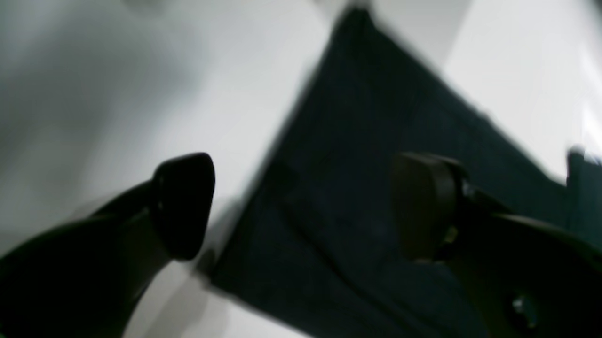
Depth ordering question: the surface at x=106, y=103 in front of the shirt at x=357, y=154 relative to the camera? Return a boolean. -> True
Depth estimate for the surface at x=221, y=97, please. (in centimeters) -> 22.0 centimeters.
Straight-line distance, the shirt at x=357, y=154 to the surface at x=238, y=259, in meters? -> 0.145 meters.
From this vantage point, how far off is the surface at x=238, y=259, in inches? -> 7.6 inches.
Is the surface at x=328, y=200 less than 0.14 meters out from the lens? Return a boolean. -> False
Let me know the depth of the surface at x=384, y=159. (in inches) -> 10.4 inches.
